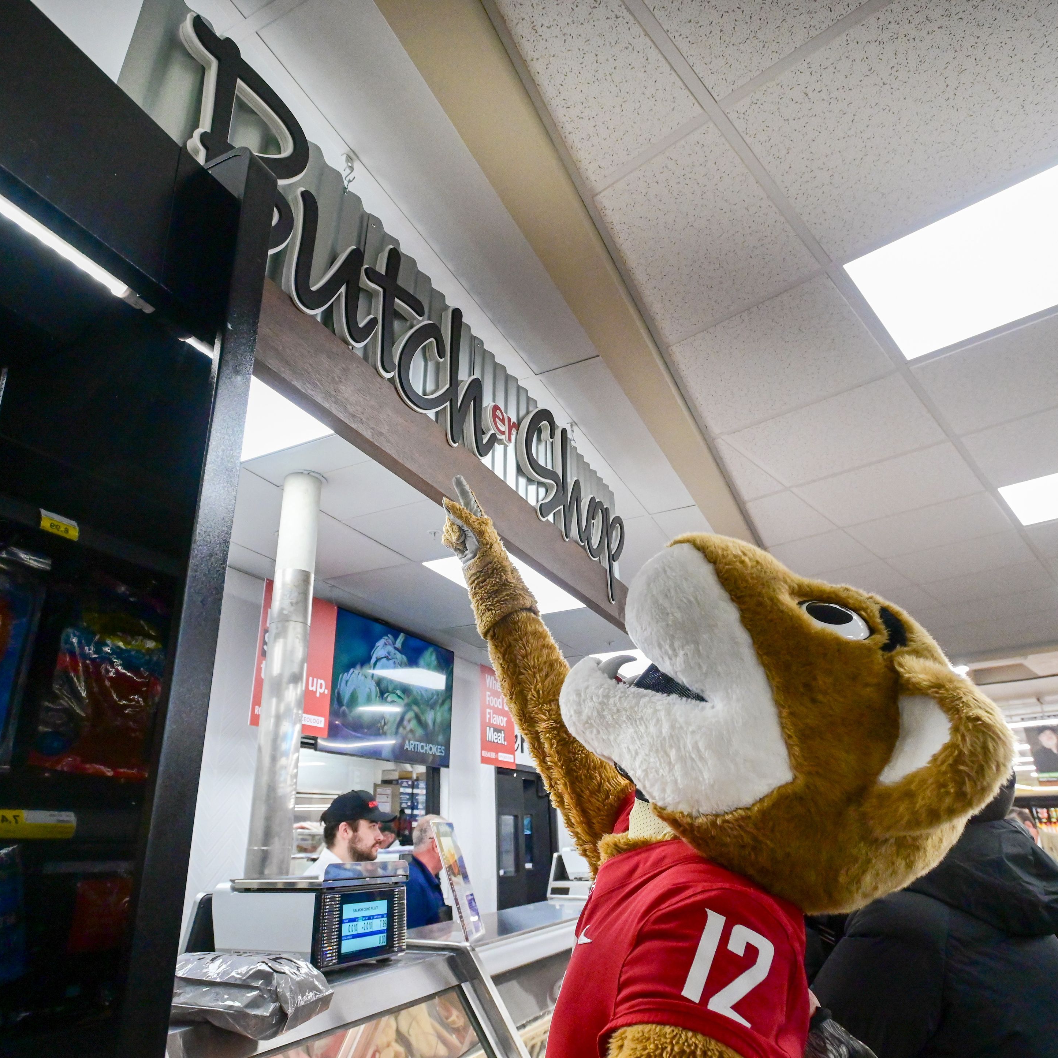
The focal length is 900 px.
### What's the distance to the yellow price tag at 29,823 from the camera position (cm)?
Around 86.8 cm.

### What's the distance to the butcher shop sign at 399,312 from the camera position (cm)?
Around 220.0 cm.

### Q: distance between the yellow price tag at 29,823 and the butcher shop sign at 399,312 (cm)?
Around 159.8 cm.

